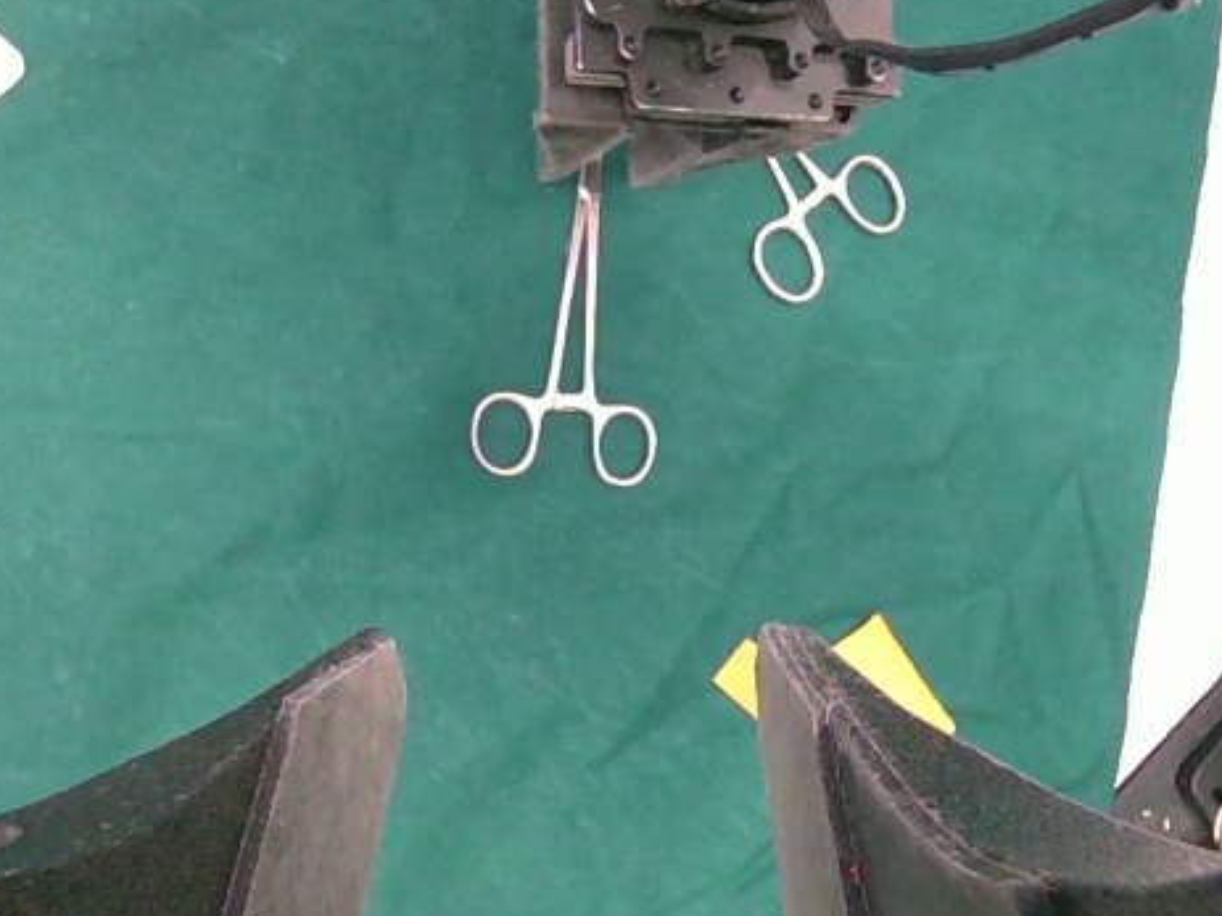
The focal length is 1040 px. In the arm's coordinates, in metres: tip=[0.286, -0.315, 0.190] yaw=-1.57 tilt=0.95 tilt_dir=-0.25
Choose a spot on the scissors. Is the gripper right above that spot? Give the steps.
Scissors: pixel (584, 402)
Spot straight below the gripper: (407, 604)
Gap right in the image ≈ 0.055 m
Gap up in the image ≈ 0.063 m
Image right, in the arm's axes = (cos(yaw), sin(yaw)) = (cos(-1.57), sin(-1.57)) = (0.001, -1.000)
Image up, in the arm's axes = (-sin(yaw), cos(yaw)) = (1.000, 0.001)
Move = gap right × image right + gap up × image up = 0.055 × (0.001, -1.000) + 0.063 × (1.000, 0.001) = (0.063, -0.055) m
Goal = tip + move = (0.286, -0.315) + (0.063, -0.055) = (0.349, -0.370) m
Distance to move = √(0.063² + (-0.055)²) = 0.084 m
Lined up (within 0.02 m)? 0.084 ≥ 0.02, so no
